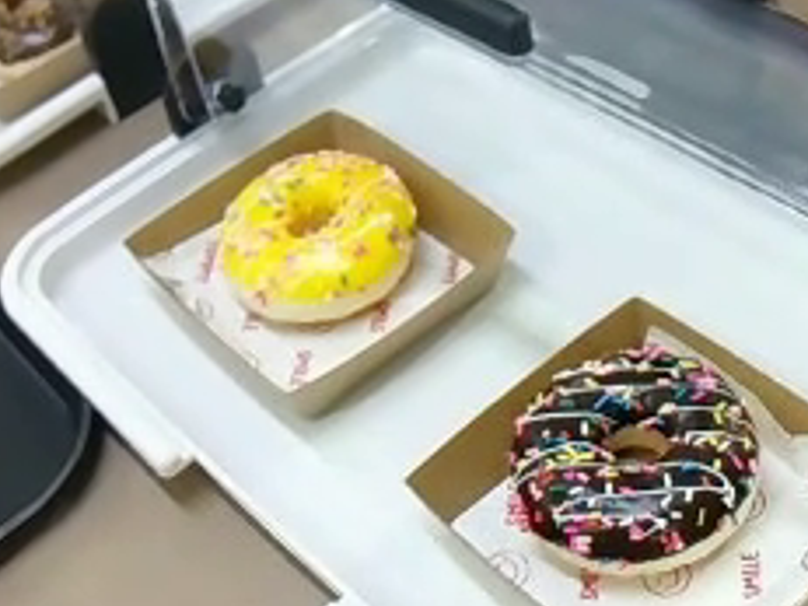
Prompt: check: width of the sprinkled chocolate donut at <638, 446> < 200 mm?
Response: Yes

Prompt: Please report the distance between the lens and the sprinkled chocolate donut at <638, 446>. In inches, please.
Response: 18.2 in

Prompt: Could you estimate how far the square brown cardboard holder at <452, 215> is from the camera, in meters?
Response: 0.583 m

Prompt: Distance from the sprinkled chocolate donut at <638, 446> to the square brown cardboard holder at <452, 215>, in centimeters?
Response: 16.8 cm

